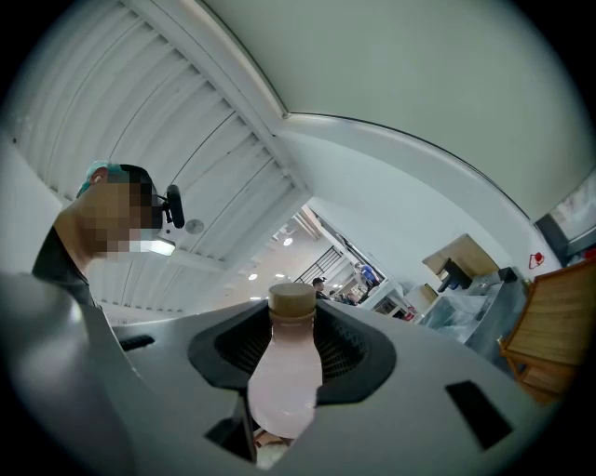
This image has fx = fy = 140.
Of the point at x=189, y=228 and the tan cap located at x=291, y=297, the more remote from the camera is the point at x=189, y=228.
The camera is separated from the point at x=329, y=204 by 2.01 metres.
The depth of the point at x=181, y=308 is 2.51 metres.
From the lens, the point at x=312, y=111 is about 0.90 metres away.
